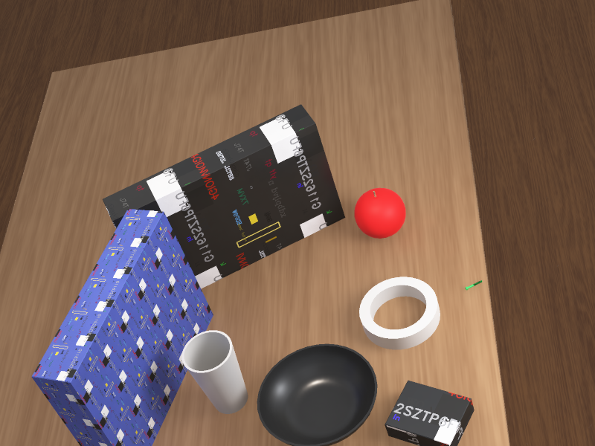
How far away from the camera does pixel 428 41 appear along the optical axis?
187.1cm

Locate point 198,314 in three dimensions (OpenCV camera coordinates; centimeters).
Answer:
(-13.7, 12.7, 151.5)

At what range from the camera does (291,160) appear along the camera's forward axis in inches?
59.81

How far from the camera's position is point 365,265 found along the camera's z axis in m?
1.551

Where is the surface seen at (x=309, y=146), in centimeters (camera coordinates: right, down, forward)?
(1.7, -10.6, 151.7)

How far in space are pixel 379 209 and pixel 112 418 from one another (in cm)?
47.0

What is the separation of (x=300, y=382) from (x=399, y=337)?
141 mm

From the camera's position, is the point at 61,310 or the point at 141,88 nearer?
the point at 61,310

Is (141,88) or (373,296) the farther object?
(141,88)

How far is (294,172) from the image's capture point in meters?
1.533

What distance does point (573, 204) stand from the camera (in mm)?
2707

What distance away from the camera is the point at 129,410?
136.6 cm

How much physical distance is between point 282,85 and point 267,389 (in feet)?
2.172

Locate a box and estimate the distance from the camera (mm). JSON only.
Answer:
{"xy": [242, 195], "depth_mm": 1522}

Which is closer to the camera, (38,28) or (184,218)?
(184,218)

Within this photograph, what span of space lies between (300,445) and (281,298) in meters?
0.279

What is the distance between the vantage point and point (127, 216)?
1.419 metres

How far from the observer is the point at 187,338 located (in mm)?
1492
